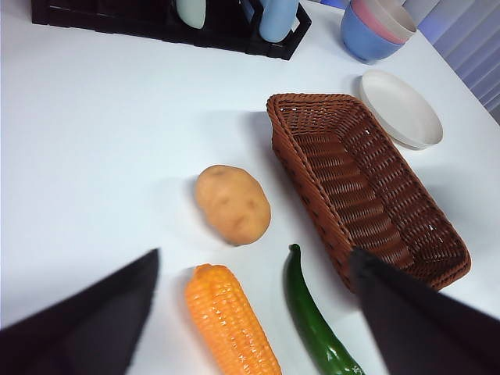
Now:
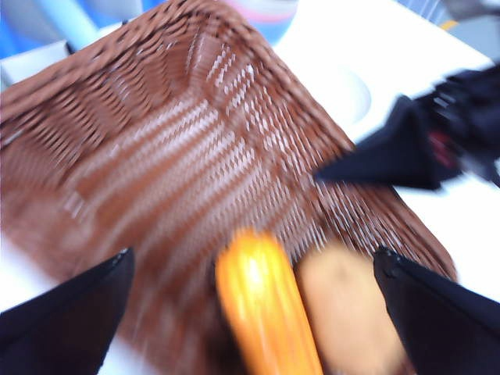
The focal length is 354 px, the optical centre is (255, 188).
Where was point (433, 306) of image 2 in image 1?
on the gripper
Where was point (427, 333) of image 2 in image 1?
on the gripper
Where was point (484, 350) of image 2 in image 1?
on the gripper
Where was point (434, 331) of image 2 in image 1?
on the gripper
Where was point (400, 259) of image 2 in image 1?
on the gripper
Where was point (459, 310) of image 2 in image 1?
on the gripper
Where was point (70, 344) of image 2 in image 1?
on the gripper
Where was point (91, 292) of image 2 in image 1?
on the gripper
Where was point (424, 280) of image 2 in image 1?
on the gripper
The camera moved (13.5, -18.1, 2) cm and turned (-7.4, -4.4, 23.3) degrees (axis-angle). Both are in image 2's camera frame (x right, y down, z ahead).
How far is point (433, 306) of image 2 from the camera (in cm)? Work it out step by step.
Same point in image 1: it moves with the camera, so can't triangulate
Depth ~ 8.7 cm
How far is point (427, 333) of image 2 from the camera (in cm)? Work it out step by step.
Same point in image 1: it moves with the camera, so can't triangulate
Depth ~ 8.1 cm
